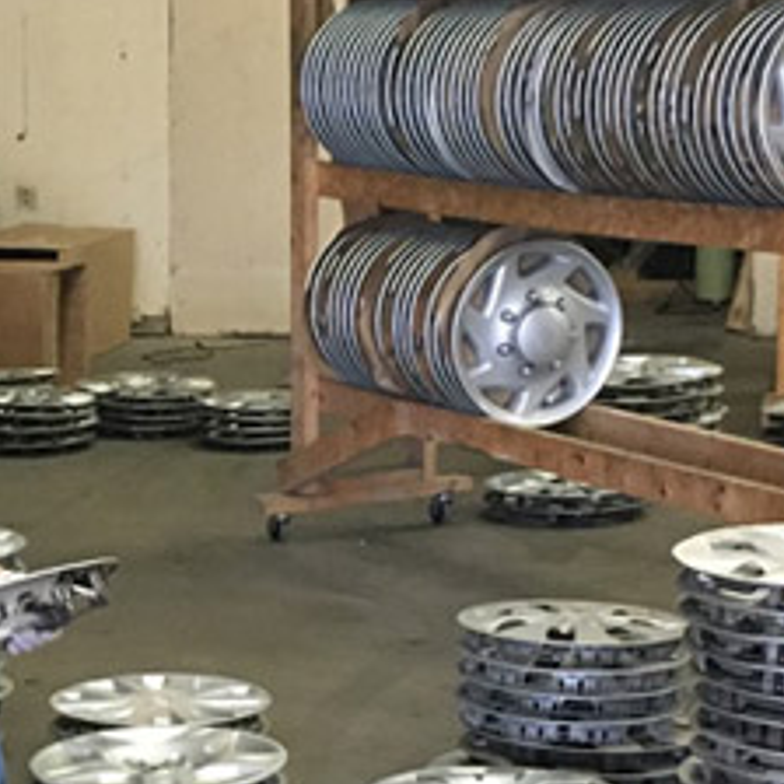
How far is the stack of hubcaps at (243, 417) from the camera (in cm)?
1018.8
